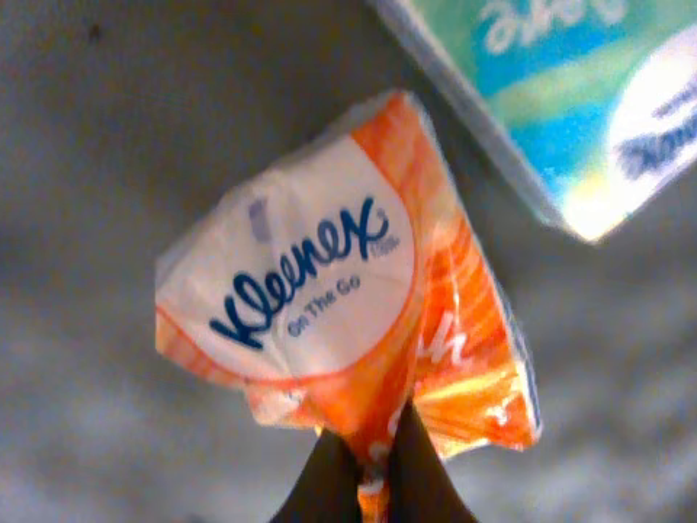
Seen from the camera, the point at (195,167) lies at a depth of 10.3 cm.
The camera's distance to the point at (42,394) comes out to 11.4 cm.
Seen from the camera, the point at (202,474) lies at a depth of 12.1 cm.
